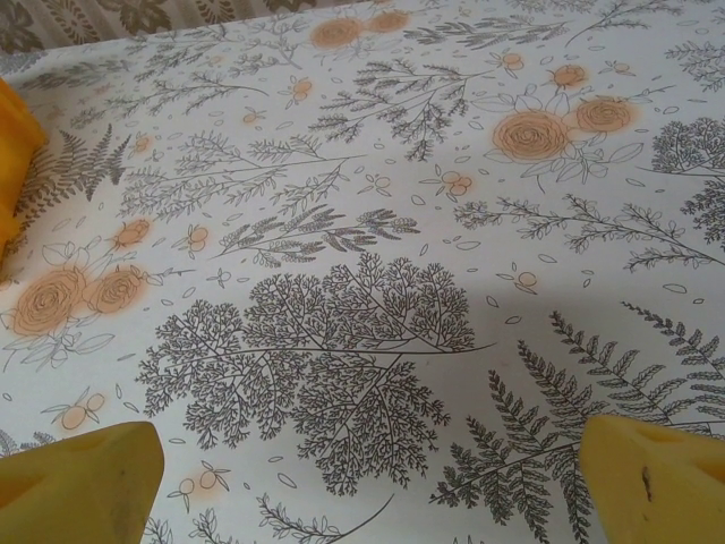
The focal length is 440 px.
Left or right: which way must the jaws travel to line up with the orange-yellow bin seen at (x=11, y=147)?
left

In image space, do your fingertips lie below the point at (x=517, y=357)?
yes

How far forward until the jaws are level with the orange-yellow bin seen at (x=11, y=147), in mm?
232 millimetres

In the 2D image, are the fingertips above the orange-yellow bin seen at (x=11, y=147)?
no

